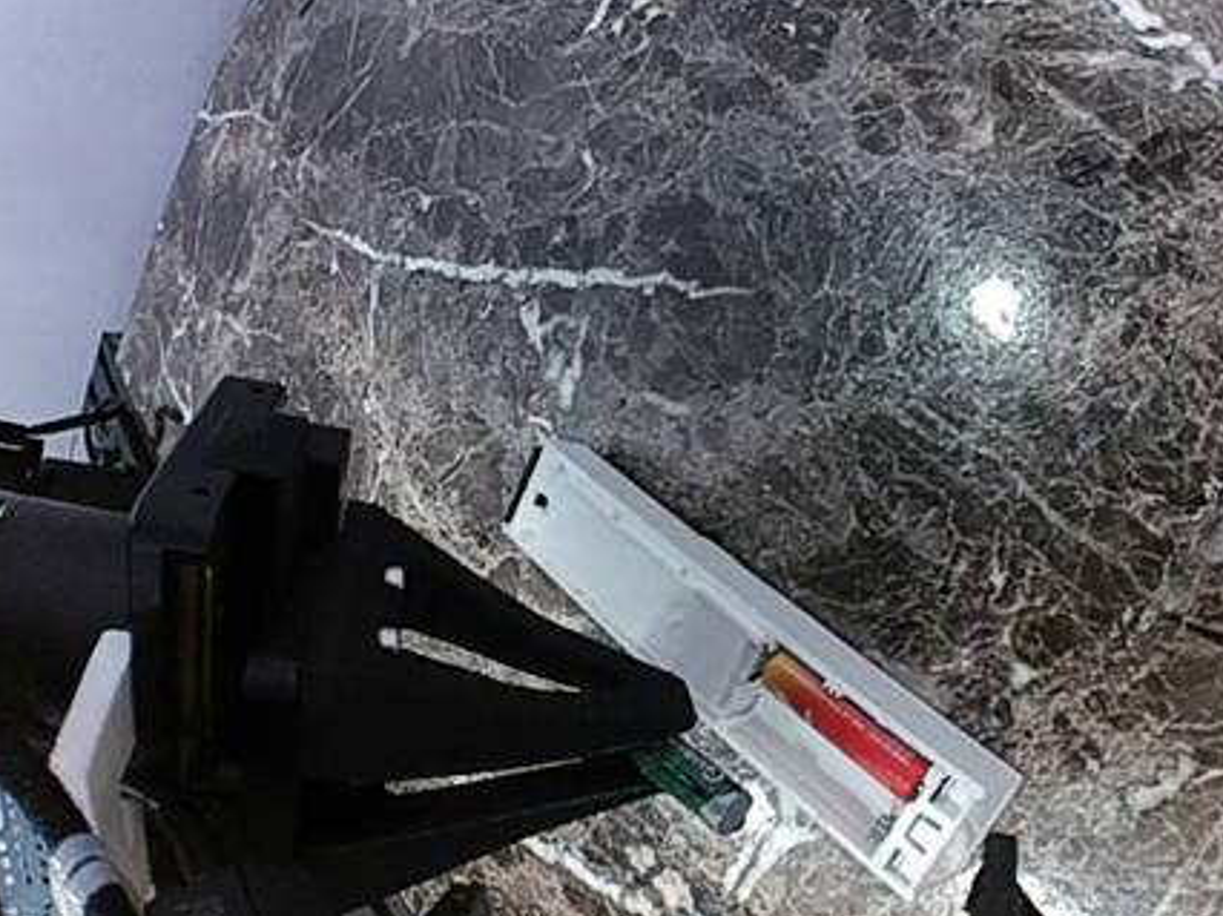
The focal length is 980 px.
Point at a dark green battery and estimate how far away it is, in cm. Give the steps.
Position in the image: (673, 765)
Endpoints: (652, 749), (744, 818)
Apparent size = √((744 - 652)² + (818 - 749)²) = 115 px
Real size ≈ 2.2 cm
Depth = focal length × real size / apparent size = 980 × 2.2 / 115 = 18.7 cm
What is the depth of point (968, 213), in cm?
21.7
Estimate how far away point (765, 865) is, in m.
0.22
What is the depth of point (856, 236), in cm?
23.6
